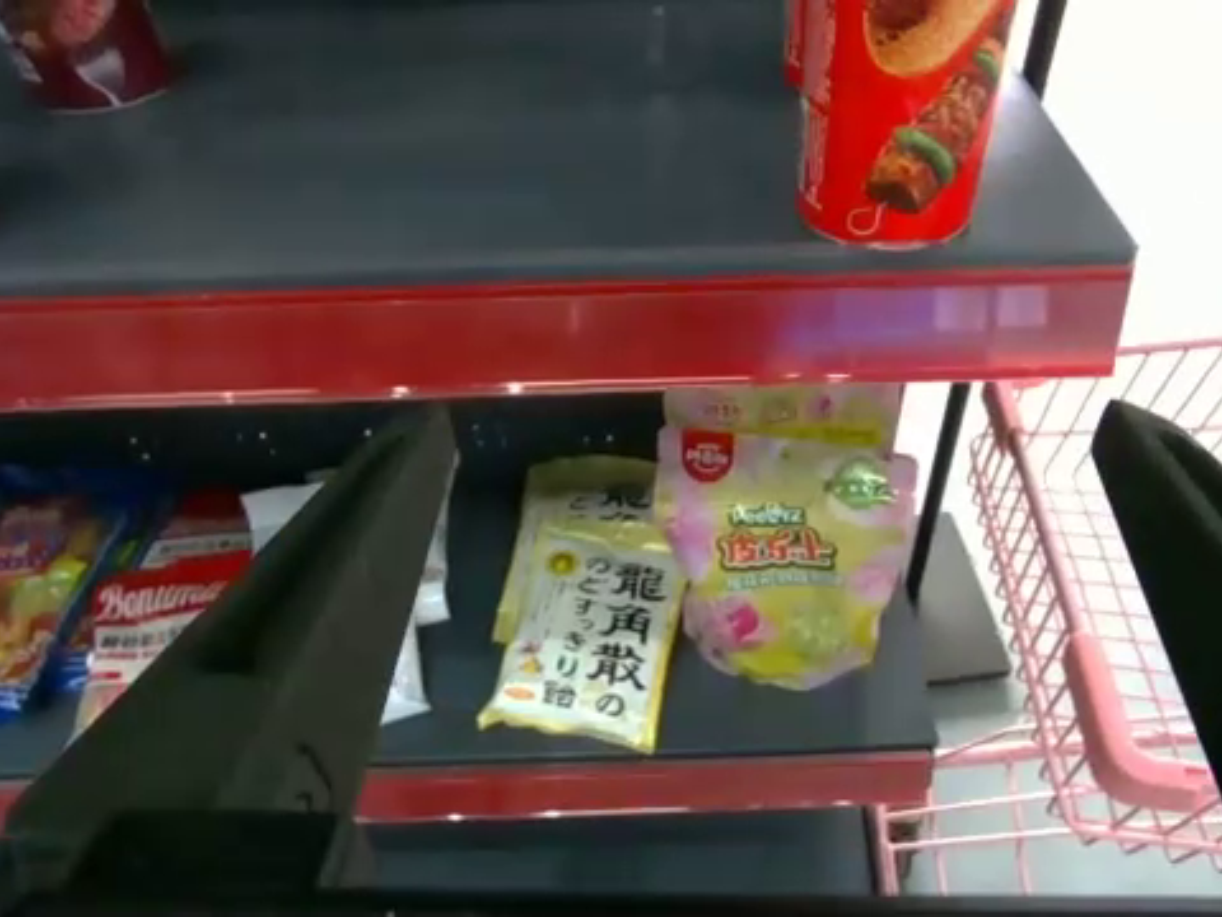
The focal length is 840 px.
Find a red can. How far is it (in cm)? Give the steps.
Pixel: (897, 115)
Edges: (803, 123), (991, 123)
Size in the image = 991 - 803 = 188 px
True size ~ 6.1 cm
Distance from the camera = focal length * true size / size in the image = 840 * 6.1 / 188 = 27.3 cm
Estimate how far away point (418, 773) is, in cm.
60.5
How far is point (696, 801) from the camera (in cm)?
62.0
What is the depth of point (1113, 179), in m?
2.231
